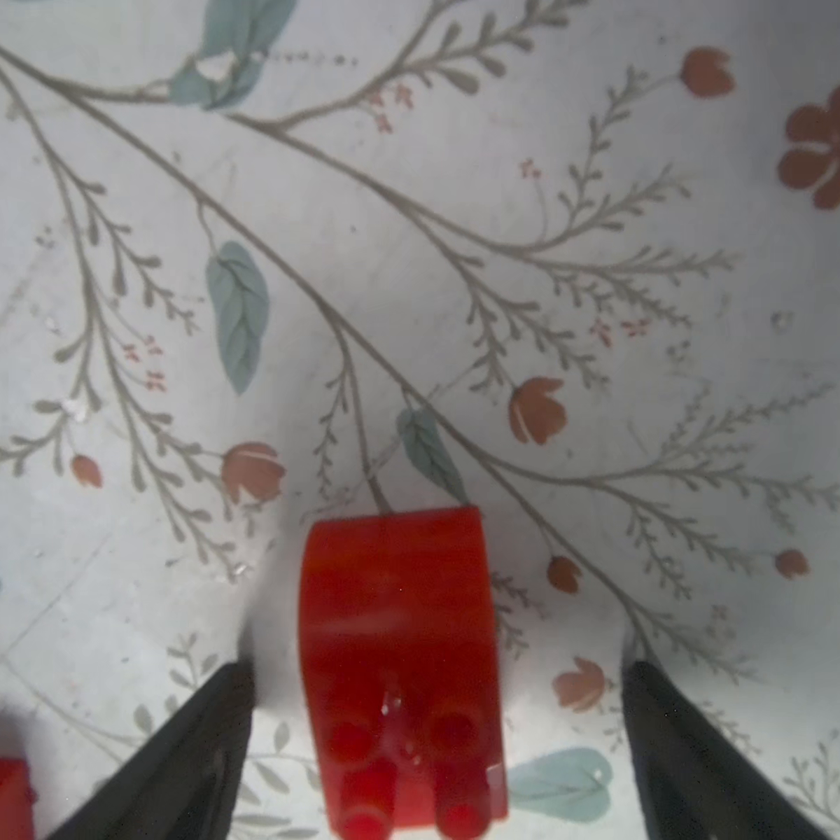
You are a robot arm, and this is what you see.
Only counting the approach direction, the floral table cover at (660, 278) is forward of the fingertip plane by 0.019 m.
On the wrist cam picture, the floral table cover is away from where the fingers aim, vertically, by 0.072 m up.
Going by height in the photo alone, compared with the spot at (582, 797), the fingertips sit higher.
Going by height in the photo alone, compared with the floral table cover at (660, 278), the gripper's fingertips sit lower.
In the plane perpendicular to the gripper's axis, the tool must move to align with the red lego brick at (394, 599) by 0.006 m left and 0.029 m up.
